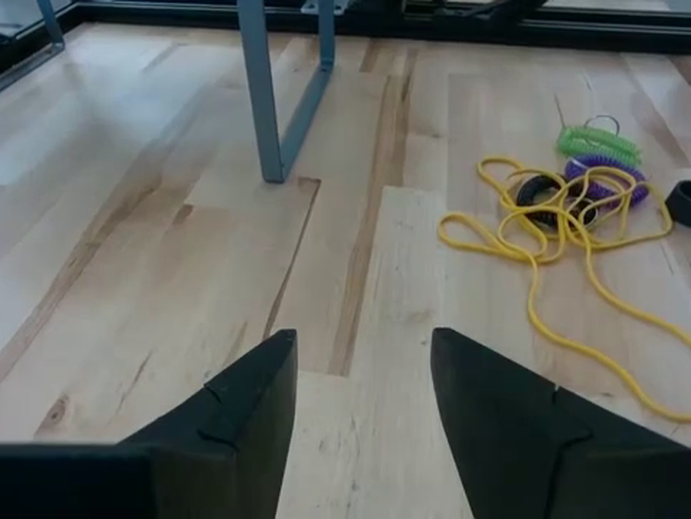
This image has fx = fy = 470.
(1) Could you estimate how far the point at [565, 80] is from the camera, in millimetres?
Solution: 457 millimetres from the camera.
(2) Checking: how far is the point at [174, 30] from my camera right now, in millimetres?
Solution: Approximately 544 millimetres.
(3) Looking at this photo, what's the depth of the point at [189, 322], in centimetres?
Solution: 24.3 centimetres, roughly.
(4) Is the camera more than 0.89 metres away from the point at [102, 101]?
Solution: Nope
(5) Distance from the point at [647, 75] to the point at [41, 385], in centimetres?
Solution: approx 56.0 centimetres
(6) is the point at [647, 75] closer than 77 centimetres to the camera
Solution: Yep
